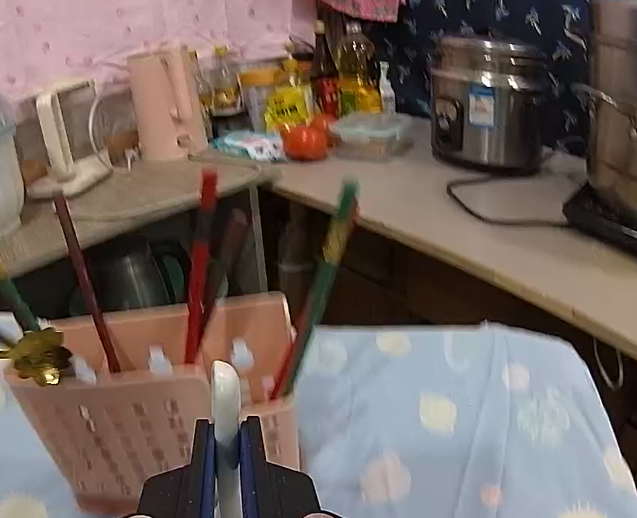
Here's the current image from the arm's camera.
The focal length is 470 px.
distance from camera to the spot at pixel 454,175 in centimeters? 87.4
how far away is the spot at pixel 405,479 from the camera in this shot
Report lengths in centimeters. 33.2
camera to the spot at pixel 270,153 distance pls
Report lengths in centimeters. 95.7
